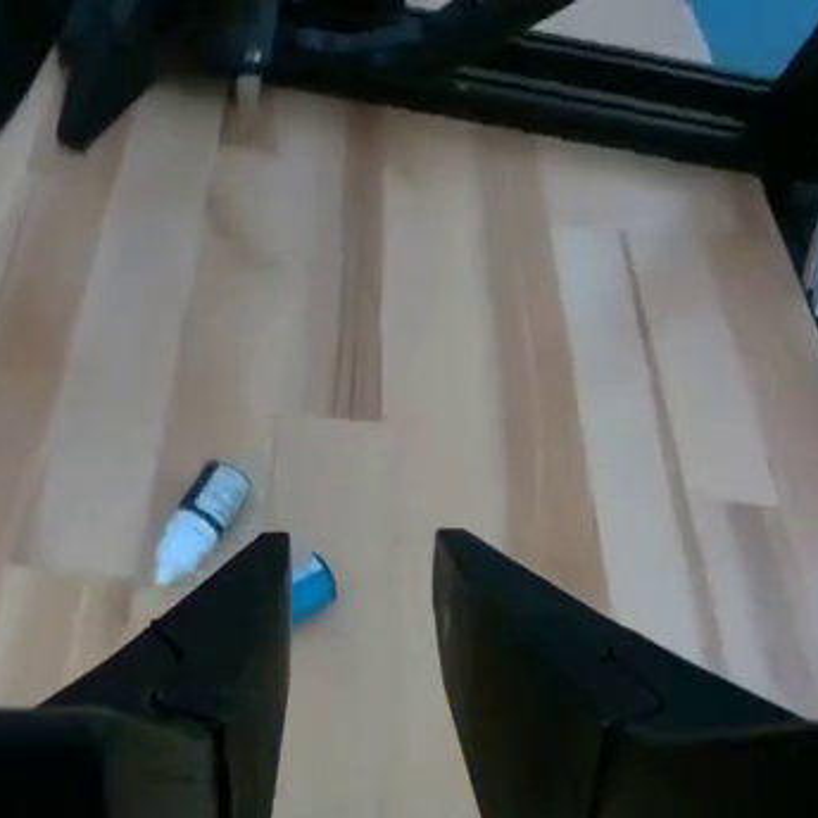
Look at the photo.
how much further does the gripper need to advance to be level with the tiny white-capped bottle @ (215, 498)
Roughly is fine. 15 centimetres
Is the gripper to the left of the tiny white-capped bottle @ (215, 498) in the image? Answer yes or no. no
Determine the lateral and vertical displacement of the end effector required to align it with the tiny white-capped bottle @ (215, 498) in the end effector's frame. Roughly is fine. left: 4 centimetres, down: 6 centimetres
